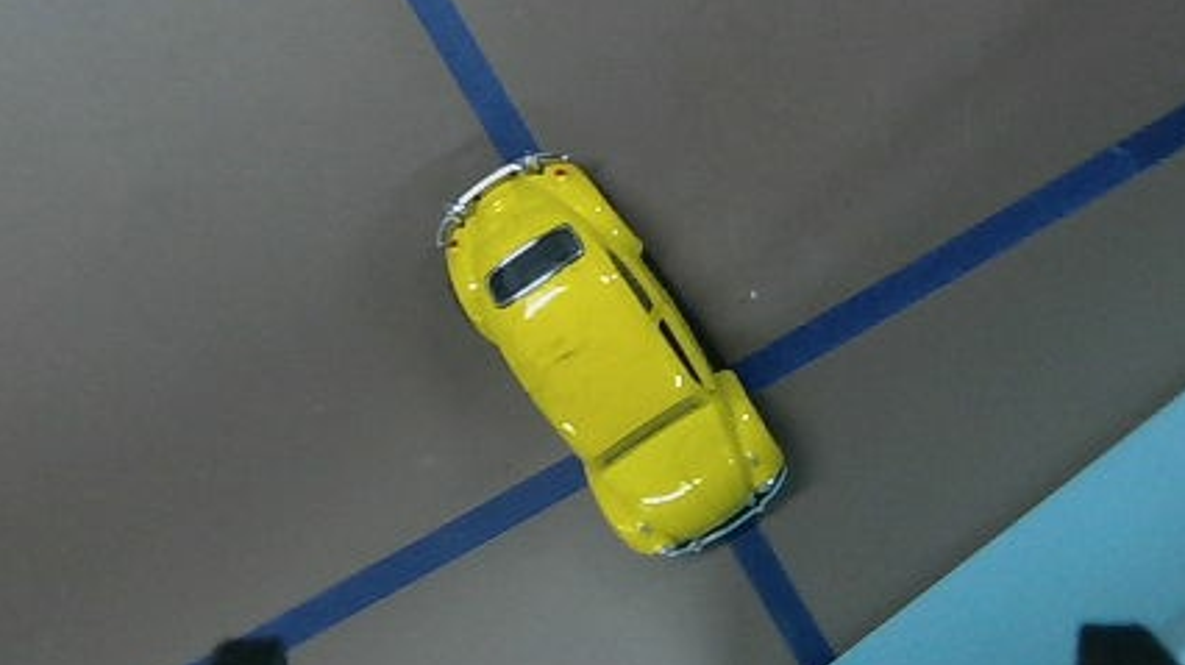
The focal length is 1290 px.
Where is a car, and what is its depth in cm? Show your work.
Position in the image: (552, 276)
Opposite edges: (486, 179), (729, 533)
Size in pixels = sqrt((729 - 486)^2 + (533 - 179)^2) = 429 px
Actual size ≈ 11.2 cm
Distance from the camera = focal length * actual size / size in pixels = 1290 * 11.2 / 429 = 33.7 cm
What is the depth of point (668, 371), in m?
0.312
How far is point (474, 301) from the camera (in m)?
0.324
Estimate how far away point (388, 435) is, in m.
0.354
